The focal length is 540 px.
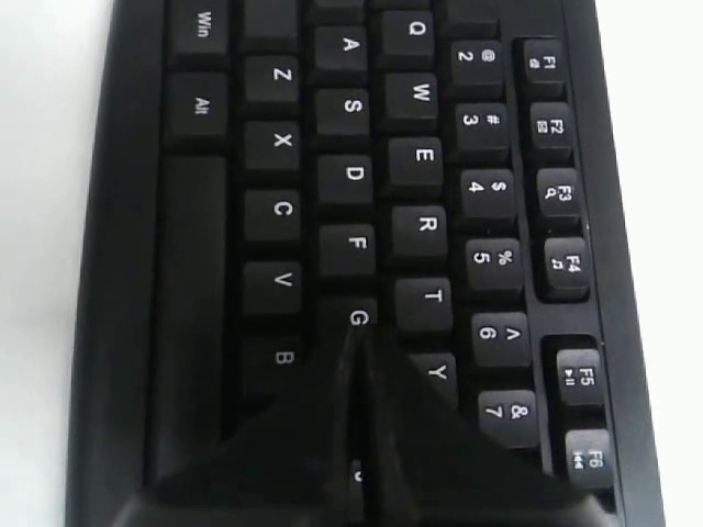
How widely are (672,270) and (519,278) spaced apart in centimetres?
6.4

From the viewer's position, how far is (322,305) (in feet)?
0.446

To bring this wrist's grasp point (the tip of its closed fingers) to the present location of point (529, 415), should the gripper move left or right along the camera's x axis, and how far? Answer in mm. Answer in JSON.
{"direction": "right", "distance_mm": 42}

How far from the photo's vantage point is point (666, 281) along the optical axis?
16.8cm

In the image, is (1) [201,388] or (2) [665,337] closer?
(1) [201,388]

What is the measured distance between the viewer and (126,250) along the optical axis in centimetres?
14.0

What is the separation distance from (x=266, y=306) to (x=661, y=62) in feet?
0.506

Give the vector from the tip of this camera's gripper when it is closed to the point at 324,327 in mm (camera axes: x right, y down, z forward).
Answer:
(-8, -12, 15)

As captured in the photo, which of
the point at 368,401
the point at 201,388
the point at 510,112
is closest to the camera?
the point at 368,401

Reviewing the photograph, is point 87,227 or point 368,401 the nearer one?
point 368,401

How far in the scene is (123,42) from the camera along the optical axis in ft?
0.499

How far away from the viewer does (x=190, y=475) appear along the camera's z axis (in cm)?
6.2

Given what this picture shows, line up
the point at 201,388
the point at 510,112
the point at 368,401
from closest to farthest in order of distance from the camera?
the point at 368,401 < the point at 201,388 < the point at 510,112

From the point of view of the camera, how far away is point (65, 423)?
143 mm

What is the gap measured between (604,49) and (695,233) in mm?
66

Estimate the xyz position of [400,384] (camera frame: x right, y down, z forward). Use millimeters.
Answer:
(8, 23, 88)

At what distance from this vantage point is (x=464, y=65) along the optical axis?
15.1cm

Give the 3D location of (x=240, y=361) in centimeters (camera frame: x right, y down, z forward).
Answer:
(-2.7, 3.0, 13.3)

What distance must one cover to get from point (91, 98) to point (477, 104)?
0.112m

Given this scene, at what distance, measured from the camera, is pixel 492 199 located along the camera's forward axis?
0.143 m

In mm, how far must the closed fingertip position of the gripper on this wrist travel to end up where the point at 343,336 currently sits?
18

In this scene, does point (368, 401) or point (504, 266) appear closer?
point (368, 401)

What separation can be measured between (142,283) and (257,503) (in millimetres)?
96

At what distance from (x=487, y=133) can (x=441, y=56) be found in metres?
0.026

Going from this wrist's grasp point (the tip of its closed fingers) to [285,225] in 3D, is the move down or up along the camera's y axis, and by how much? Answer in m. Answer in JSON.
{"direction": "up", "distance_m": 0.038}

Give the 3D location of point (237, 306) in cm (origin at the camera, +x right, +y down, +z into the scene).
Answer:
(-2.8, 1.7, 13.6)

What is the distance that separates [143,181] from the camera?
5.65 inches
